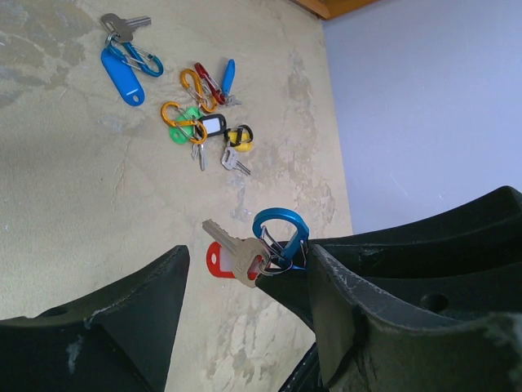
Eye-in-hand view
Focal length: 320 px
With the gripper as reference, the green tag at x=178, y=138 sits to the left.
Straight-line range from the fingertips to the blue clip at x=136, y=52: 21.5 centimeters.
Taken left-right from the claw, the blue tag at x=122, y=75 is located 10.8 centimeters to the left.
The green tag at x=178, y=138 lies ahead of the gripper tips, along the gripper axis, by 16.8 centimeters.
